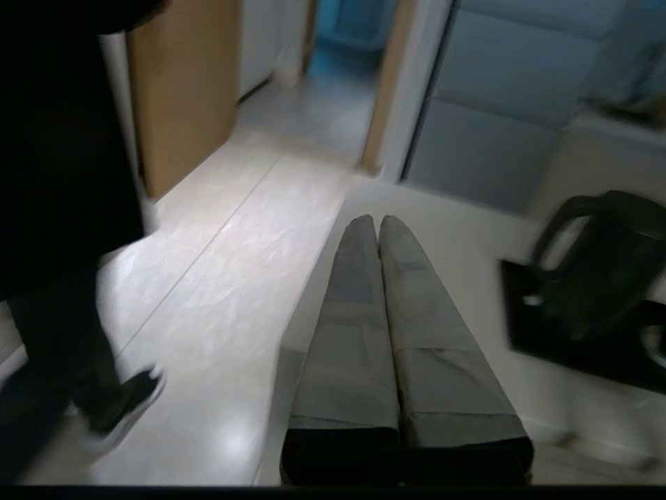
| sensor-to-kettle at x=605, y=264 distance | 2.1 feet |
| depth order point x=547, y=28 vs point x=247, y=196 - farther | point x=247, y=196 |
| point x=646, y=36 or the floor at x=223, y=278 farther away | point x=646, y=36 |
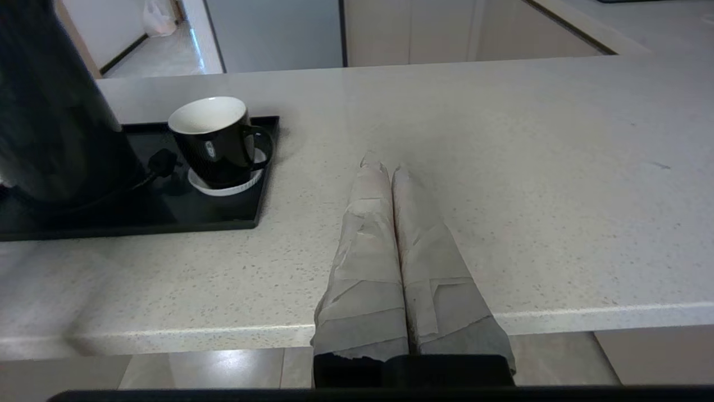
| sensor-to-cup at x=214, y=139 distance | 1.3 feet |
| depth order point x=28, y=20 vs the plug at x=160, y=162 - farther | the plug at x=160, y=162 |
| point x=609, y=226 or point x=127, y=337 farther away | point x=609, y=226 |
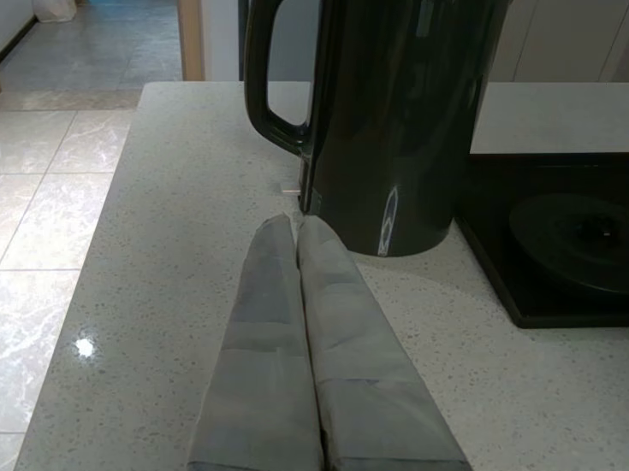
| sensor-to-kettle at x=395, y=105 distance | 1.4 feet |
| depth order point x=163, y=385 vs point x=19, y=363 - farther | point x=19, y=363 |
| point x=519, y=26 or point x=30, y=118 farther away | point x=30, y=118 |
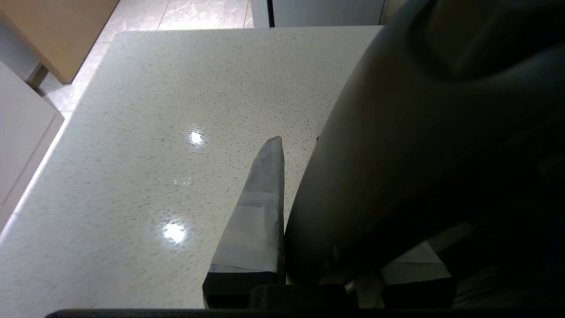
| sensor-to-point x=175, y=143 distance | 1.2 feet |
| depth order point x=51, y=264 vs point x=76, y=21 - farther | point x=76, y=21 |
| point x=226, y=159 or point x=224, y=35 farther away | point x=224, y=35 |
